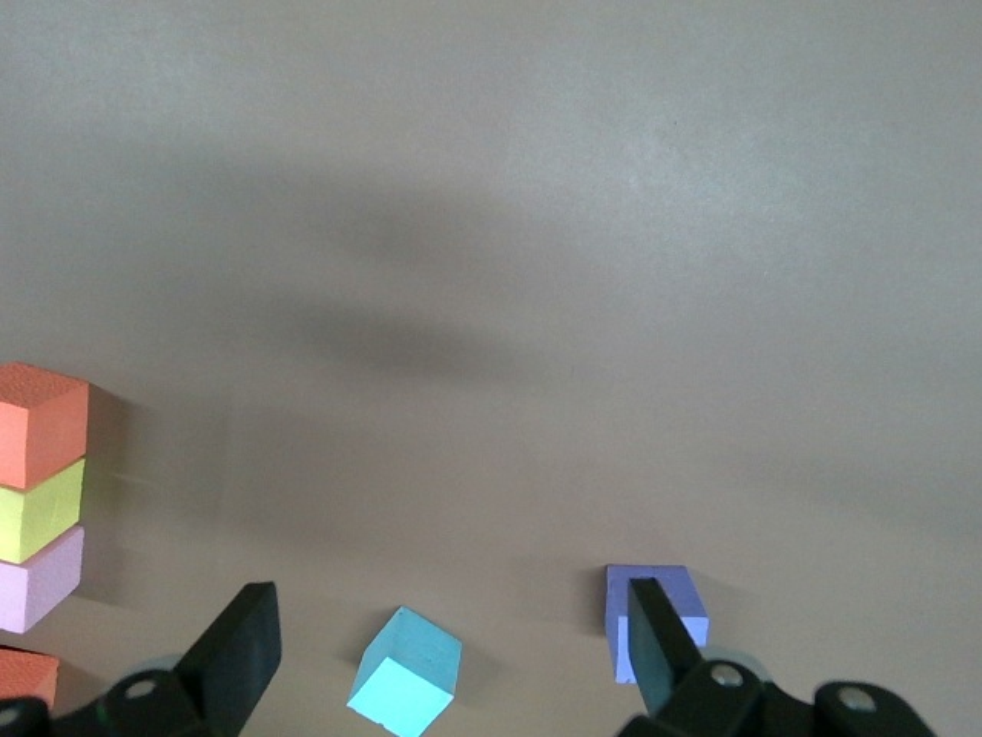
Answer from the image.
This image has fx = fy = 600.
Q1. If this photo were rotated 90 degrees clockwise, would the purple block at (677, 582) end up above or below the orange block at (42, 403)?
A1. Below.

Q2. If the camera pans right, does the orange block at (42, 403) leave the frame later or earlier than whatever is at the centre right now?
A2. Earlier.

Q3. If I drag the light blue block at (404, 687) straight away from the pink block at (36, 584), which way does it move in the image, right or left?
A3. Right.

